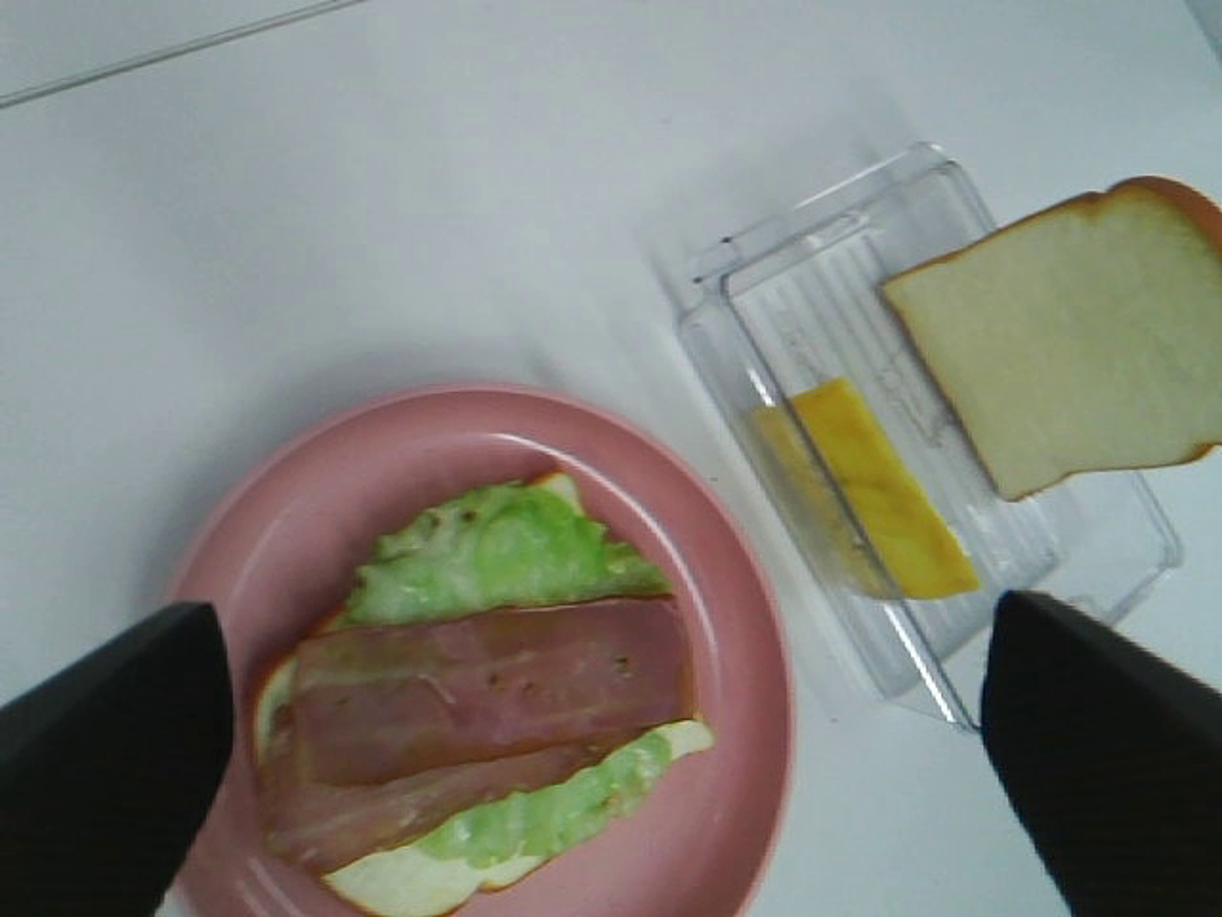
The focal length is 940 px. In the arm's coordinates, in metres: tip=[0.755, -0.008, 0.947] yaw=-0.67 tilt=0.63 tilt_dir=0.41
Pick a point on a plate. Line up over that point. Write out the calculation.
Plate: at (273, 558)
Going straight down, the gripper lands at: (401, 619)
Offset right in the picture ~ -0.037 m
Offset up in the picture ~ 0.018 m
Picture right, in the arm's axes = (cos(yaw), sin(yaw)) = (cos(-0.67), sin(-0.67)) = (0.784, -0.621)
Picture up, in the arm's axes = (-sin(yaw), cos(yaw)) = (0.621, 0.784)
Move = offset right * picture right + offset up * picture up = -0.037 * (0.784, -0.621) + 0.018 * (0.621, 0.784) = (-0.018, 0.037) m
New position = tip + move = (0.755, -0.008) + (-0.018, 0.037) = (0.737, 0.029) m
Length of the move = sqrt((-0.018)**2 + 0.037**2) = 0.041 m
Lined up before the move (within 0.02 m)? 0.041 >= 0.02, so no
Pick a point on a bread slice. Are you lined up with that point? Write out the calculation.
Bread slice: at (1066, 333)
Going straight down, the gripper lands at: (401, 619)
Offset right in the picture ~ 0.236 m
Offset up in the picture ~ 0.105 m
Picture right, in the arm's axes = (cos(yaw), sin(yaw)) = (cos(-0.67), sin(-0.67)) = (0.784, -0.621)
Picture up, in the arm's axes = (-sin(yaw), cos(yaw)) = (0.621, 0.784)
Move = offset right * picture right + offset up * picture up = 0.236 * (0.784, -0.621) + 0.105 * (0.621, 0.784) = (0.250, -0.064) m
New position = tip + move = (0.755, -0.008) + (0.250, -0.064) = (1.005, -0.072) m
Length of the move = sqrt(0.250**2 + (-0.064)**2) = 0.258 m
Lined up (within 0.02 m)? 0.258 >= 0.02, so no
